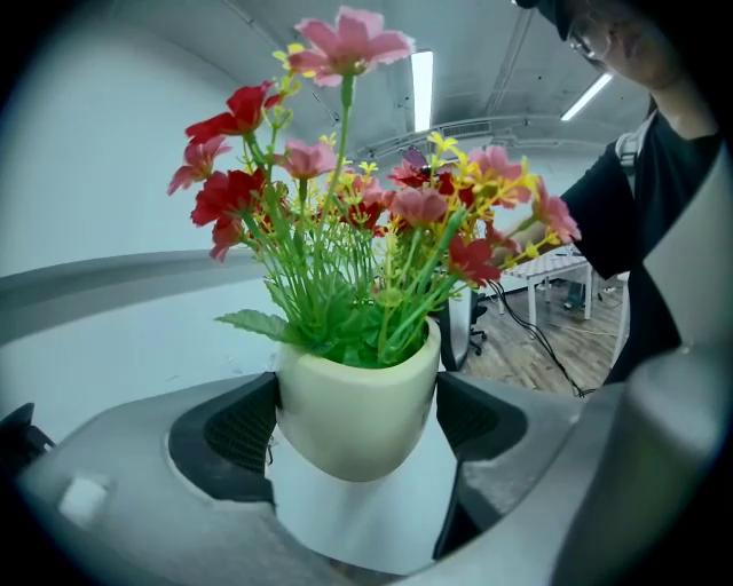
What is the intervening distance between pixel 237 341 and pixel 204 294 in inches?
12.33

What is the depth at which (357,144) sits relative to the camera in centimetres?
245.3

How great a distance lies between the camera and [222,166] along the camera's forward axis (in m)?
0.722

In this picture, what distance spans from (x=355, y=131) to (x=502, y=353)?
3.565 metres

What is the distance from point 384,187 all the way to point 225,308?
3465 mm

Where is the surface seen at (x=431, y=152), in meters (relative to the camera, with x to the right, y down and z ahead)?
(1.359, -2.692, 2.755)

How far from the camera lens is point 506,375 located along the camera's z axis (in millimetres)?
1173

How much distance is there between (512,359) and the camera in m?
1.320

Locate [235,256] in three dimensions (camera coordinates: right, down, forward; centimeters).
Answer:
(-78.2, -19.8, 92.0)

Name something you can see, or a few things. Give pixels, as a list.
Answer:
- pot [357,411]

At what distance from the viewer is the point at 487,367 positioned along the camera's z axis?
1364mm

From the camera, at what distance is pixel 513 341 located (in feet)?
5.195

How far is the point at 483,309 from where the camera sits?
169.3 centimetres

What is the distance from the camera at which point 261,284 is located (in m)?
1.093
